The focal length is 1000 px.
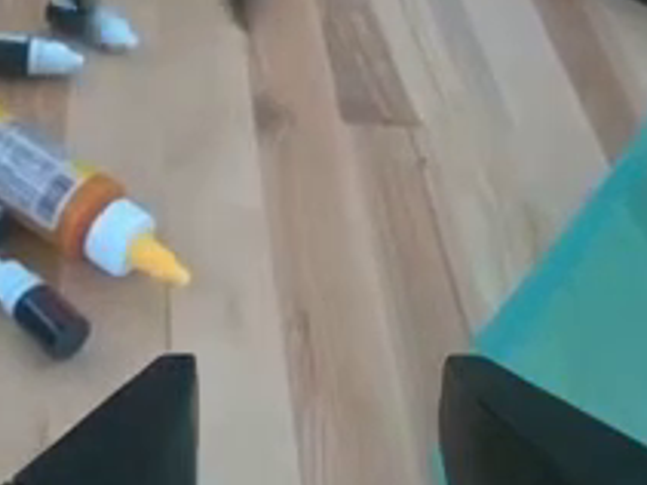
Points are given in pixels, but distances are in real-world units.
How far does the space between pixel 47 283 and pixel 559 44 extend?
32.7 centimetres

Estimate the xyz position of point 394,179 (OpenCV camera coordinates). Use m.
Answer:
(0.031, -0.029, 0.465)

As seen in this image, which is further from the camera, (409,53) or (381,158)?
(409,53)

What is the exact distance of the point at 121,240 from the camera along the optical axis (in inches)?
14.67

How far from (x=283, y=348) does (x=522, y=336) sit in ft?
0.31

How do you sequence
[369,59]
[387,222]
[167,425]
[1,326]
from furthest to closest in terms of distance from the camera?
1. [369,59]
2. [387,222]
3. [1,326]
4. [167,425]

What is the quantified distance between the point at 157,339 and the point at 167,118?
126 mm

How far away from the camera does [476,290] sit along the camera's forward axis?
0.43 metres

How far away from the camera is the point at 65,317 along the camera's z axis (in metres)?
0.35

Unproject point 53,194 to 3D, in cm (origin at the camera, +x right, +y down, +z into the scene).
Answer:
(-10.4, -1.8, 37.3)

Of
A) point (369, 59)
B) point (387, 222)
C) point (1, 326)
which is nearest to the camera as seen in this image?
point (1, 326)

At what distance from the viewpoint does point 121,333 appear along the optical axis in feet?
1.23

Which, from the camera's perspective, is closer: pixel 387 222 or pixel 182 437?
pixel 182 437

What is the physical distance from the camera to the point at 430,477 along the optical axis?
36.4 cm

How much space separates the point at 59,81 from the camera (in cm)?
46.2

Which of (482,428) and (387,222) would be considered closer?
(482,428)

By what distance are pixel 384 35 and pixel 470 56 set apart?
4.7 centimetres

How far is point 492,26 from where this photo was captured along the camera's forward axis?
0.56m

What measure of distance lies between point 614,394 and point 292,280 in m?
0.14

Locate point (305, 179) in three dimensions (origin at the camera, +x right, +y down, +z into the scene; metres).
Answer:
(-0.009, -0.029, 0.453)

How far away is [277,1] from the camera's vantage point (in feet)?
1.77

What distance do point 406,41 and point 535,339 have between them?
19.6 cm

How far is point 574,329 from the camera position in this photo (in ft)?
1.40
